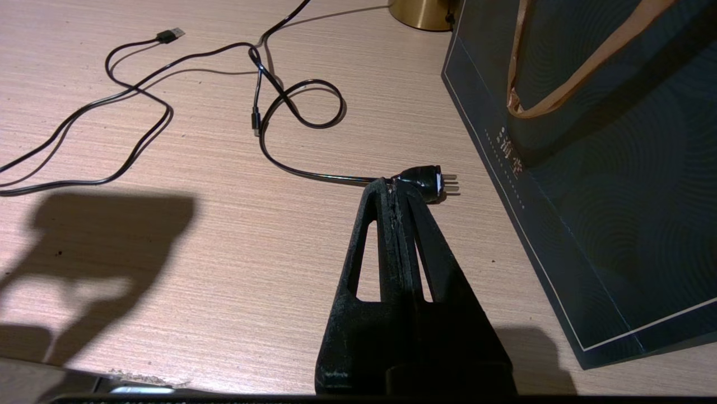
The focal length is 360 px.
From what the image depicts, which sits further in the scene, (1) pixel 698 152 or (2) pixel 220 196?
(2) pixel 220 196

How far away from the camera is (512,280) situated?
0.986 feet

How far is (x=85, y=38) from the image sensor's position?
44.9 centimetres

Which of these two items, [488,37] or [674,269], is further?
[488,37]

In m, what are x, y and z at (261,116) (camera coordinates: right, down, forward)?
(-0.106, -0.093, 0.387)

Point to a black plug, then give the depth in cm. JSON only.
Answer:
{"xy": [425, 182], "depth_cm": 32.6}

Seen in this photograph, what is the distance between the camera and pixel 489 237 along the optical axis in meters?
0.321

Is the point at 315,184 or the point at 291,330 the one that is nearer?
the point at 291,330

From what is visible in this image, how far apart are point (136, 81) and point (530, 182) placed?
0.428 m

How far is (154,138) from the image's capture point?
365 millimetres

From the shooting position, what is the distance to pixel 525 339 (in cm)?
27.4

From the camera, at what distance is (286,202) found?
331 millimetres

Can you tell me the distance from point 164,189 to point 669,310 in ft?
1.244

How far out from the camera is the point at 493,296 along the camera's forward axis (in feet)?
0.959

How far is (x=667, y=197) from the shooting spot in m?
0.181

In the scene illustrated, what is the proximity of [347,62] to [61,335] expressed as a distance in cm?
38.4

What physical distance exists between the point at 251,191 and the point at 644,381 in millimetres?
346

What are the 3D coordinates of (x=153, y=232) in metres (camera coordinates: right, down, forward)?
(-0.178, 0.025, 0.309)
